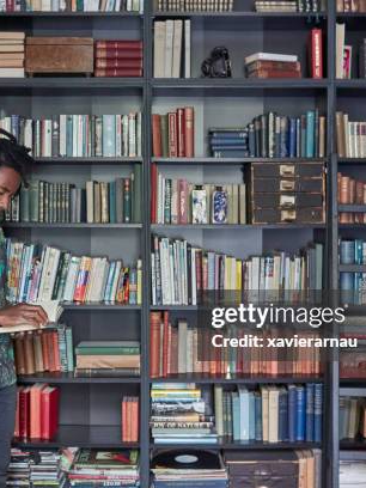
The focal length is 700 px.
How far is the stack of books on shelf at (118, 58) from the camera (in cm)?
328.9
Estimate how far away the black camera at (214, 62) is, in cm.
332.0
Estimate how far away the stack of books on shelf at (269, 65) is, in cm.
329.9
